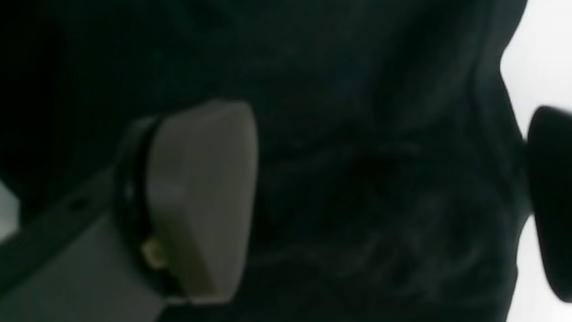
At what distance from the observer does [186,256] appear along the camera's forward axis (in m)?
0.082

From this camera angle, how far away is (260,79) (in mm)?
153

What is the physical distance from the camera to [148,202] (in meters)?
0.078

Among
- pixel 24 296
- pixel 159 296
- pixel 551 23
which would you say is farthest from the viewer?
pixel 551 23

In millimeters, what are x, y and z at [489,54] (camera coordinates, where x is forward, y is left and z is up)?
(188, -87, 46)

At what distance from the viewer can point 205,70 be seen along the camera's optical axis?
0.154m

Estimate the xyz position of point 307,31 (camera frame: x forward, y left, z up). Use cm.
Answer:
(15.1, -0.8, 4.1)

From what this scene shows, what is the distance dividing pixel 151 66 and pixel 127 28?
1.3 centimetres

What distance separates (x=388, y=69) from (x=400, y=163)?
39 millimetres

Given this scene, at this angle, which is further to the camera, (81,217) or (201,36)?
(201,36)

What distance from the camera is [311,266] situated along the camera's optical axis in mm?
188

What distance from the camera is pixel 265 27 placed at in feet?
0.498

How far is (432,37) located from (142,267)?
149 millimetres

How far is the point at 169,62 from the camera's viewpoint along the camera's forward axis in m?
0.153

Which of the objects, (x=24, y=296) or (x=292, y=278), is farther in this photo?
(x=292, y=278)

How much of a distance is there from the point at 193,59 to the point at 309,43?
36mm

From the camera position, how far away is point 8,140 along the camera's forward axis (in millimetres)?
171
